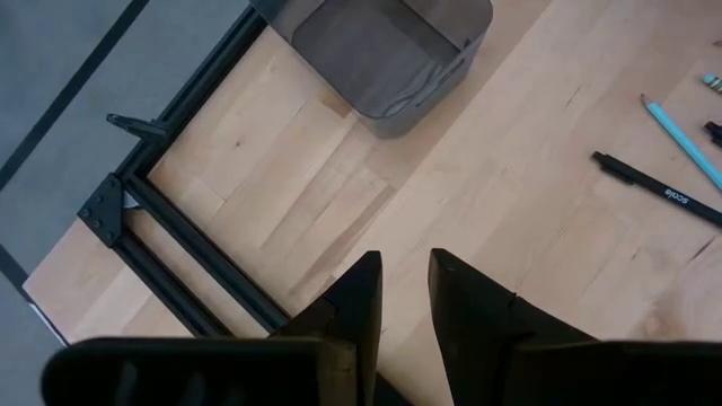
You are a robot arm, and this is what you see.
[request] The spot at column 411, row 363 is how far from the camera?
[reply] 33.6cm
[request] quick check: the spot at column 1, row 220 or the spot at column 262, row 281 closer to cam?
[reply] the spot at column 262, row 281
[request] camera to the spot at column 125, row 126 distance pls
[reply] 39.7cm
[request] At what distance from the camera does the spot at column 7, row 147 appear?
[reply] 155.0cm
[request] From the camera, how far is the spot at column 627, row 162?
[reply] 32.8cm
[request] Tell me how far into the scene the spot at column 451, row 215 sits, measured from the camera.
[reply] 34.9cm
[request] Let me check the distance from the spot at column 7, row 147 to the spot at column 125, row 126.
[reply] 172.1cm
